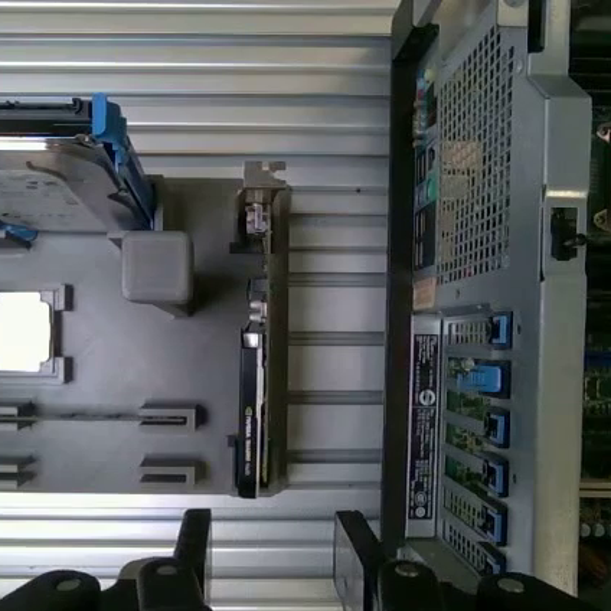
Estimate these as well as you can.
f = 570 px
**Question:** If you stood in front of the camera, facing it, which way, right or left, would you turn your head to look straight at the computer case @ [450, 290]?
**Answer:** Left

**Question:** Sliding the camera sideways to get the grey block @ [159, 270] out of the shot quickest, which way should it move, left or right?
**Answer:** Right

